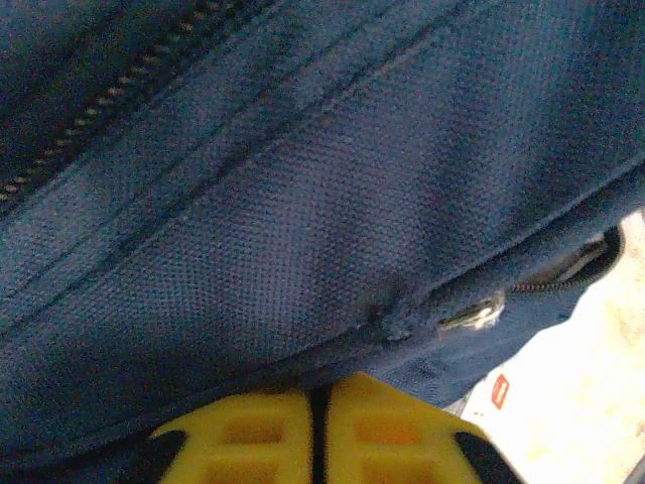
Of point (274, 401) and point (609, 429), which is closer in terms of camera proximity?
point (274, 401)

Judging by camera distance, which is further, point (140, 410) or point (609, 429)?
point (609, 429)

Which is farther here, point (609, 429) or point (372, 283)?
point (609, 429)

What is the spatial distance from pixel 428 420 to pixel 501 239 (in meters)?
0.03

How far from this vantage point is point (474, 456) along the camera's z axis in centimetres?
5.7

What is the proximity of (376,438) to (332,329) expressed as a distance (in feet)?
0.07

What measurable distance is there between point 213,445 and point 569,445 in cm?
35.1

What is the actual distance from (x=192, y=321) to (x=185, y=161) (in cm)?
2.7

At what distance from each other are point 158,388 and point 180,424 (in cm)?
1.2

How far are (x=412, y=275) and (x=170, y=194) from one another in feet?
0.13

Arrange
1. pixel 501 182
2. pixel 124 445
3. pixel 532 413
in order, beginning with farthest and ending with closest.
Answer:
pixel 532 413, pixel 124 445, pixel 501 182

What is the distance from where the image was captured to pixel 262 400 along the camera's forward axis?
0.242ft

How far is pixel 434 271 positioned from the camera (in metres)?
0.06

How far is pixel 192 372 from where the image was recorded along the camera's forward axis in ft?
0.24

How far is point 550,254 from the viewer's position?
0.06m

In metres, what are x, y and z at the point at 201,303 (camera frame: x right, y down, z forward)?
(-0.019, 0.010, 0.067)

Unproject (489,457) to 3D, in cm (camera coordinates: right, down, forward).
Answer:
(2.5, 3.1, 5.7)

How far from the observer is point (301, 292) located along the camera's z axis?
0.07m

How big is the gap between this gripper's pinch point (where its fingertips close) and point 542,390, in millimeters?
292

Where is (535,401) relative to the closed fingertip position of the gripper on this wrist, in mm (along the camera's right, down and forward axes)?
(168, 86, 208)

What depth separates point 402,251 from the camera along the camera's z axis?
0.06 m

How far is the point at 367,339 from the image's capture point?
7.1cm

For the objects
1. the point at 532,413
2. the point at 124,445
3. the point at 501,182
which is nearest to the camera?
the point at 501,182

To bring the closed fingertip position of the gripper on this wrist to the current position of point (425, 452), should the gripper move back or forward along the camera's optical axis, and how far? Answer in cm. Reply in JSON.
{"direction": "back", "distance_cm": 3.5}

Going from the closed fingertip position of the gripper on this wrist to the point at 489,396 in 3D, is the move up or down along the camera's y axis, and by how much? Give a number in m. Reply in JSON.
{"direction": "down", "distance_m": 0.064}

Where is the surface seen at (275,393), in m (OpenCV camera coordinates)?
(-0.008, 0.028, 0.076)

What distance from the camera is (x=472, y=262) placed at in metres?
0.06
